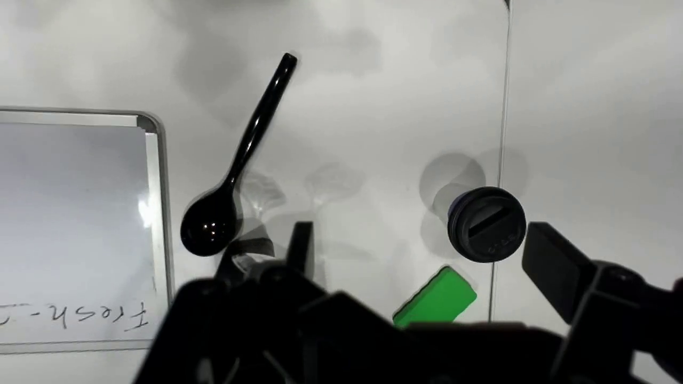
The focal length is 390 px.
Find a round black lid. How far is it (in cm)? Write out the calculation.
Location: (487, 220)
Opposite edges: (486, 186), (486, 262)
Apparent size = 262 - 186 = 76 px
True size ~ 7.5 cm
Depth = focal length * true size / apparent size = 390 * 7.5 / 76 = 38.5 cm
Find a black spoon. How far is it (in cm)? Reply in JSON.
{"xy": [209, 220], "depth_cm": 43.4}
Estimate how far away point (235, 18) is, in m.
0.411
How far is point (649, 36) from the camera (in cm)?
47.0
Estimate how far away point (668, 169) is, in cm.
51.5
